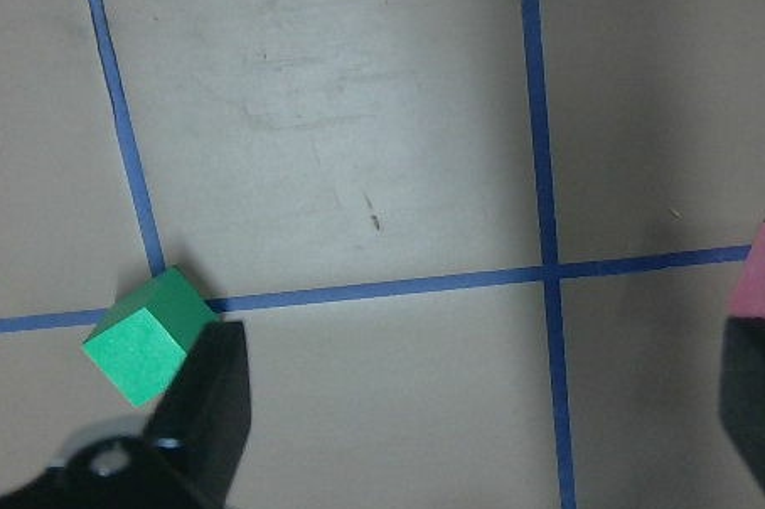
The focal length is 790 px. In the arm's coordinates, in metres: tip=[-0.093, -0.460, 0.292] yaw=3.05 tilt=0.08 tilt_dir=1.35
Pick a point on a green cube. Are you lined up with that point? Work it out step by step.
Green cube: pixel (139, 344)
Where the gripper would land: (463, 62)
Error right in the picture ≈ -0.182 m
Error up in the picture ≈ -0.148 m
Picture right, in the arm's axes = (cos(yaw), sin(yaw)) = (cos(3.05), sin(3.05)) = (-0.996, 0.091)
Picture up, in the arm's axes = (-sin(yaw), cos(yaw)) = (-0.091, -0.996)
Move = error right × picture right + error up × picture up = -0.182 × (-0.996, 0.091) + (-0.148) × (-0.091, -0.996) = (0.195, 0.131) m
Goal = tip + move = (-0.093, -0.460) + (0.195, 0.131) = (0.102, -0.329) m
Length of the move = √(0.195² + 0.131²) = 0.235 m
Lined up (within 0.02 m)? 0.235 ≥ 0.02, so no
